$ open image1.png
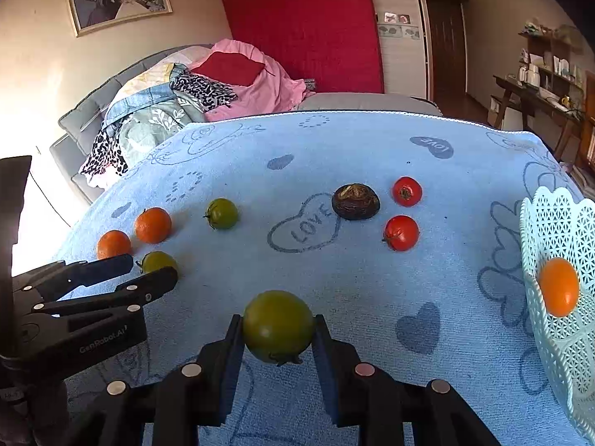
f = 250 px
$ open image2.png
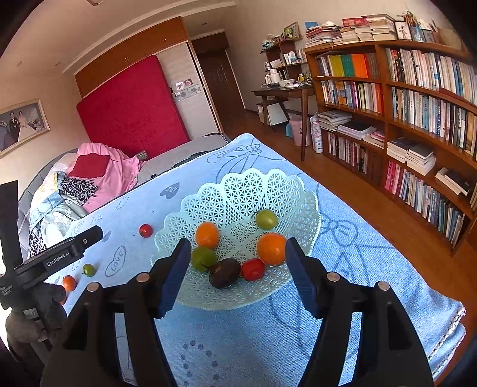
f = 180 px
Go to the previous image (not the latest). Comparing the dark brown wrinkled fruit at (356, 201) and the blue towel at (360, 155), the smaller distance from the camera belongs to the dark brown wrinkled fruit.
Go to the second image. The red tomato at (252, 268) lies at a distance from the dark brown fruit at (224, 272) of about 3.2 cm.
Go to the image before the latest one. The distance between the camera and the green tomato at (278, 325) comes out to 10.2 cm.
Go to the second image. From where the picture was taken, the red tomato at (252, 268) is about 18.6 cm away.
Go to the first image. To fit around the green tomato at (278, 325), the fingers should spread 3.0 cm.
